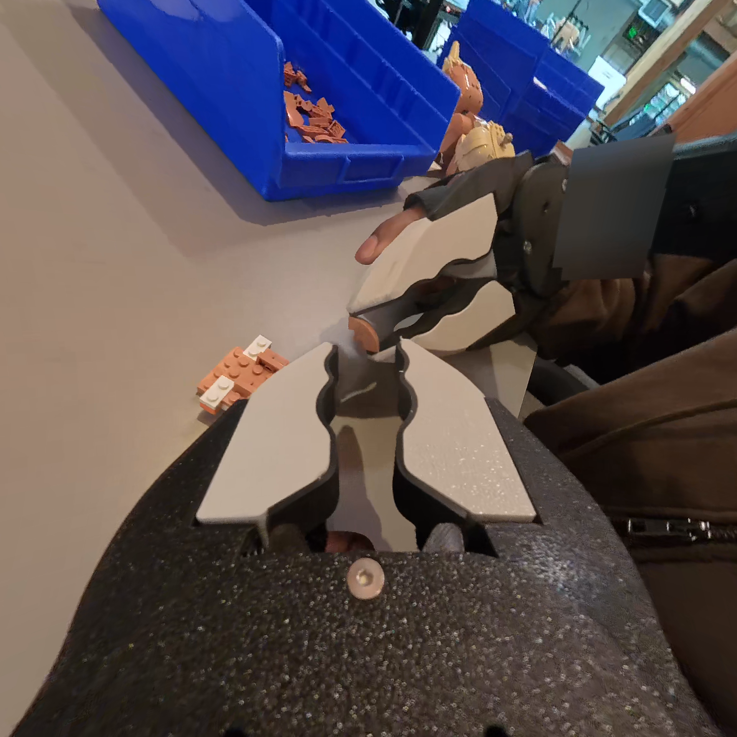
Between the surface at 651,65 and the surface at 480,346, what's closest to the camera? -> The surface at 480,346
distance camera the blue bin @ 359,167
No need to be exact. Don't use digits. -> Twenty-seven centimetres
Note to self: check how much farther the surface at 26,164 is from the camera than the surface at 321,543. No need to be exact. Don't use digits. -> Three centimetres
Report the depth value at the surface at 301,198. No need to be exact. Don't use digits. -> Twenty-eight centimetres
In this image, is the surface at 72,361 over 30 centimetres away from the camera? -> Nope
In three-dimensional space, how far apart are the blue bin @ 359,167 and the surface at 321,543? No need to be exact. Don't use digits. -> Twenty-nine centimetres
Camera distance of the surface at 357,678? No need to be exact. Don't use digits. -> Four centimetres
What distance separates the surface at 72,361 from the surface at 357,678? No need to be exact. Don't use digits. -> Eighteen centimetres
